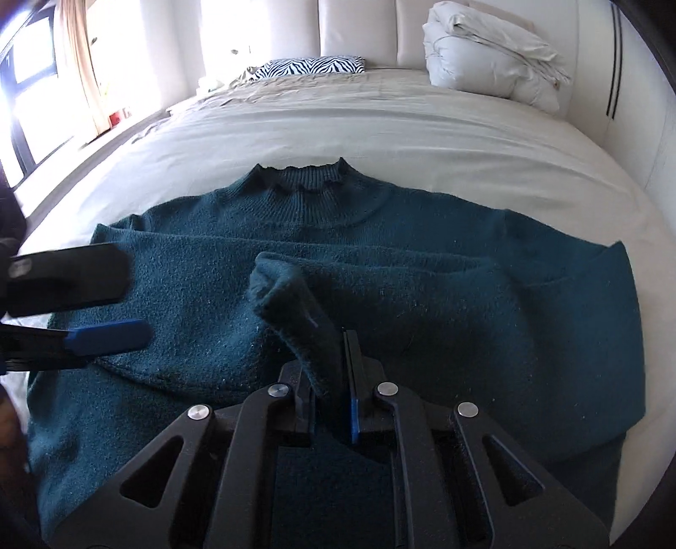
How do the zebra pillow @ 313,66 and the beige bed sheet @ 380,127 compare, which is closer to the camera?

The beige bed sheet

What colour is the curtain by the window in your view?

Beige or light tan

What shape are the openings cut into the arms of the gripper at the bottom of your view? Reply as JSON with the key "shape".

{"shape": "triangular"}

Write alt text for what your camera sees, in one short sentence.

A robotic gripper pinches part of a dark teal sweater laid out on a bed.

